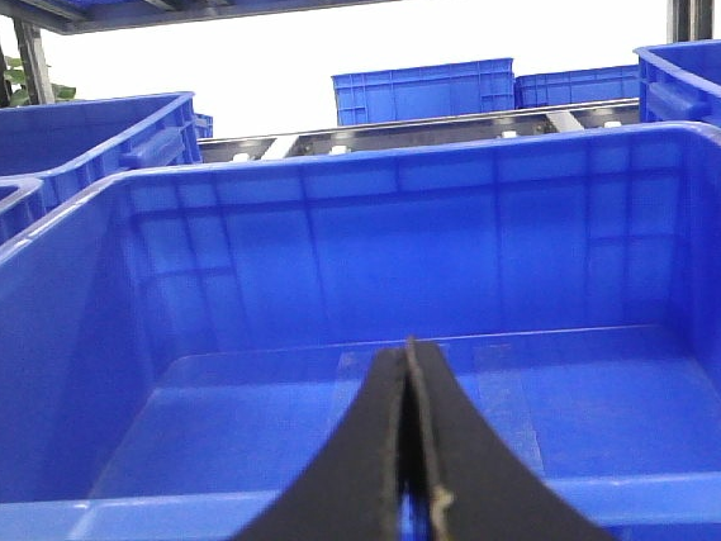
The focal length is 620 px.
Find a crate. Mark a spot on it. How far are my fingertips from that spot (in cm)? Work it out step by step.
Where the fingertips would meet: pixel (411, 393), depth ≈ 11.7 cm
Crate: pixel (468, 88), depth ≈ 147.7 cm
Ahead = object depth - fingertip depth = 147.7 - 11.7 = 136.0 cm
Right of the fingertips ≈ 16.9 cm
Down from the fingertips ≈ -35.0 cm
Distance = √(ahead² + right² + down²) = √(136.0² + 16.9² + (-35.0)²) = 141.4 cm
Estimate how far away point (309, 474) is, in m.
0.074
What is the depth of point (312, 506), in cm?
6.7
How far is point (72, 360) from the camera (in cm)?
38.2
